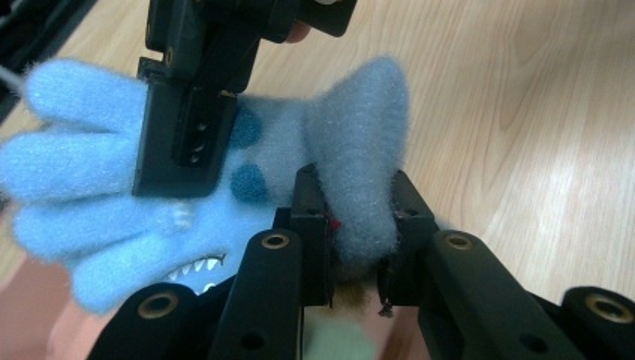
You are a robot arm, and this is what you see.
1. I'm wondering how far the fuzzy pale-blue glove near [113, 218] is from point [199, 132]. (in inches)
It's about 1.6 inches.
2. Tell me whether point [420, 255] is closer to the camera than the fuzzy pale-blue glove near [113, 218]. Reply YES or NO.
YES.
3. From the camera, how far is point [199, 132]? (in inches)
The camera is 4.6 inches from point [199, 132].
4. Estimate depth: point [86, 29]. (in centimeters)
38.6 centimeters.
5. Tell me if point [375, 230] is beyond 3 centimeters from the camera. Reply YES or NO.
YES.
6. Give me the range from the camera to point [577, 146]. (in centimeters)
Point [577, 146] sits about 20.9 centimeters away.
